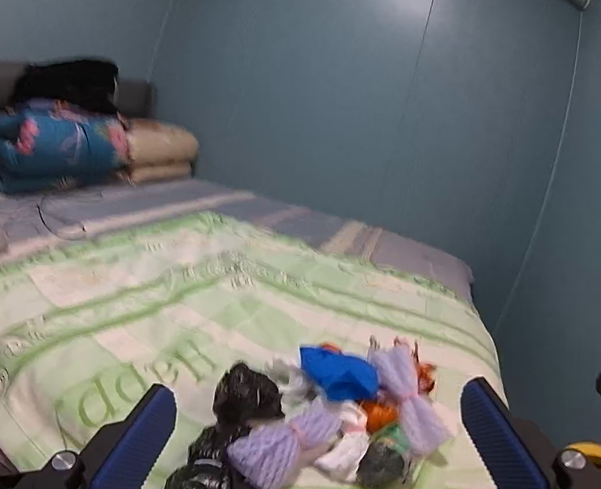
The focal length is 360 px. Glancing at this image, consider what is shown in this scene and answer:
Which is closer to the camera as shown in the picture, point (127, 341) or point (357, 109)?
point (127, 341)

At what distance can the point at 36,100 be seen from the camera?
3.701 ft

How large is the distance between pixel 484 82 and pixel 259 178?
141.8cm

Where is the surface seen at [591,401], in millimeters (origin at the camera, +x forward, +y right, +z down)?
(630, 764, 388)

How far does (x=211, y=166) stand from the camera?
88.40 inches

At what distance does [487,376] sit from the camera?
0.543m

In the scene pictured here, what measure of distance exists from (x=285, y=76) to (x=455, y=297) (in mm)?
1645

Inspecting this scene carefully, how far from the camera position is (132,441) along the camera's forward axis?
0.081 m

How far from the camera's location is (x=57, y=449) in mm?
265

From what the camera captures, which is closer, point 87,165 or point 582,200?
point 582,200

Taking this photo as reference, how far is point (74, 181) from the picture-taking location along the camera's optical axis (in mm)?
1370

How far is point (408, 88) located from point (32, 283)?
6.111ft

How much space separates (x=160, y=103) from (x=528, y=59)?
2.392 meters

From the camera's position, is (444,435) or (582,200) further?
(582,200)

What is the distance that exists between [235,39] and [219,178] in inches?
37.38

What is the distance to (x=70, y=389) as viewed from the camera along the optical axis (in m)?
0.324

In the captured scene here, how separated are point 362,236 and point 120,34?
211.6 cm

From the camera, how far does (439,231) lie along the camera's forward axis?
1809 mm

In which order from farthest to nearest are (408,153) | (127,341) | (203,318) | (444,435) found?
(408,153), (203,318), (127,341), (444,435)

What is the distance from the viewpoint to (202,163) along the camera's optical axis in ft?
7.443

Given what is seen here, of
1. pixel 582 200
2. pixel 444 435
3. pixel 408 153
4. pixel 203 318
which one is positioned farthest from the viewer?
pixel 408 153

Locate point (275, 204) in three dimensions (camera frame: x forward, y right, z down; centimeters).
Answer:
(191.8, -13.5, -21.7)

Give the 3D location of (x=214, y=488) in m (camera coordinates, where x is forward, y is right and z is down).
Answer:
(0.235, -0.073, 0.195)
